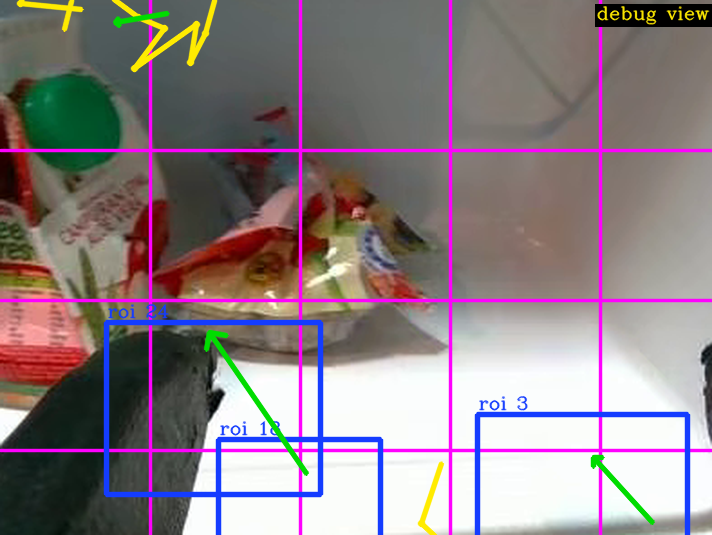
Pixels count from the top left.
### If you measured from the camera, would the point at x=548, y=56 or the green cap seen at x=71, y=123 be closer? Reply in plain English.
Of the green cap seen at x=71, y=123 and the point at x=548, y=56, the one nearer the lens is the green cap seen at x=71, y=123.

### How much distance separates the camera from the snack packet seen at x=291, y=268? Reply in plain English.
The z-distance from the camera to the snack packet seen at x=291, y=268 is 0.266 meters.

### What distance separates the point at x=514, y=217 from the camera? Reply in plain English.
The camera is separated from the point at x=514, y=217 by 0.372 meters.

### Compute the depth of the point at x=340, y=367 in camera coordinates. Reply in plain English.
The depth of the point at x=340, y=367 is 0.275 meters.

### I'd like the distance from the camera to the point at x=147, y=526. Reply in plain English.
The depth of the point at x=147, y=526 is 0.076 meters.

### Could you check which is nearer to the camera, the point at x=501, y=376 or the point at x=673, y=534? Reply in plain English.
From the camera's viewpoint, the closer of the point at x=501, y=376 and the point at x=673, y=534 is the point at x=673, y=534.

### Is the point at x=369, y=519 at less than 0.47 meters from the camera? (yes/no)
yes

